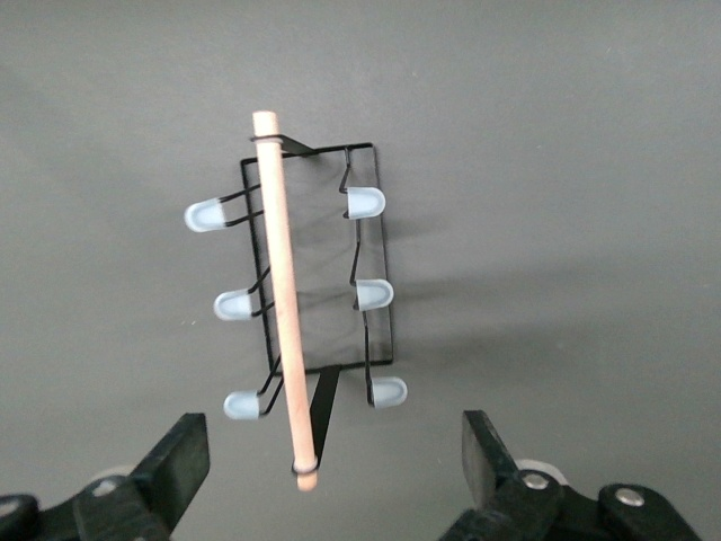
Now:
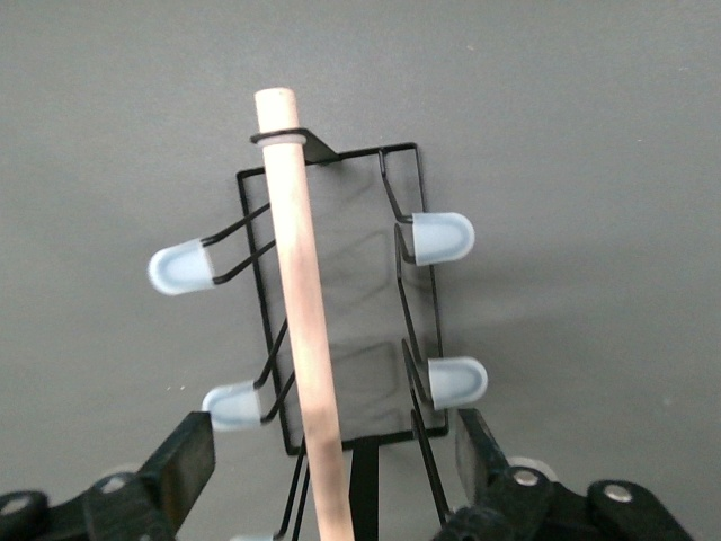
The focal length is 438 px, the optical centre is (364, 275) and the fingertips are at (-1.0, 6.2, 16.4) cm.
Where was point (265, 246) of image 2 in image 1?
[257, 211]
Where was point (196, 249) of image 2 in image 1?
[215, 204]
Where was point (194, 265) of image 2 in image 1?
[213, 214]
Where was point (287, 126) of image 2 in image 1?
[273, 133]
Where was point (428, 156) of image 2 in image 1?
[382, 153]
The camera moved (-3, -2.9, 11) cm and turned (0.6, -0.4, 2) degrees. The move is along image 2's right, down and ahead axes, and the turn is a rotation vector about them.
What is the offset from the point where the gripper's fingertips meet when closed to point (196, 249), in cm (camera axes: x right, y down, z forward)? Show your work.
In image 1: (215, 204)
Lens distortion: small
With the camera's turn undone = (215, 204) rotated by (-0.6, 0.4, -2) degrees = (216, 214)
Parallax in y = 214 - 249 = -35 px
Pixels from centre = 214 - 275 = -61 px
Depth = (focal length * move down - pixels from centre * move ahead) / parallax = (438 * (-2.9) - (-61) * 11) / (-35) = (-1270.2 - (-671)) / (-35) = -599.2 / (-35) = 17.1 cm
Right of the camera = (x - centre x) * depth / focal length = (196 - 364) * 17.1 / 438 = -6.6 cm
Down from the camera = (y - centre y) * depth / focal length = (249 - 275) * 17.1 / 438 = -1.0 cm
From the fingertips = (right, down, depth) - fingertips = (-6.6, -1.0, 17.1) - (-1.0, 6.2, 16.4) = (-5.6, -7.2, 0.7) cm
If I closed now, would that point be between the fingertips? no
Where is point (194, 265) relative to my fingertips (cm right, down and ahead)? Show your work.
In image 1: (213, 214)
Lens distortion: small
With the camera's turn undone = (213, 214) rotated by (-0.6, 0.4, -2) degrees = (215, 224)
Parallax in y = 224 - 265 = -41 px
Pixels from centre = 224 - 275 = -51 px
Depth = (focal length * move down - pixels from centre * move ahead) / parallax = (438 * (-2.9) - (-51) * 11) / (-41) = (-1270.2 - (-561)) / (-41) = -709.2 / (-41) = 17.3 cm
Right of the camera = (x - centre x) * depth / focal length = (194 - 364) * 17.3 / 438 = -6.7 cm
Down from the camera = (y - centre y) * depth / focal length = (265 - 275) * 17.3 / 438 = -0.4 cm
From the fingertips = (right, down, depth) - fingertips = (-6.7, -0.4, 17.3) - (-1.0, 6.2, 16.4) = (-5.7, -6.6, 0.9) cm
If I closed now, would that point be between the fingertips? no
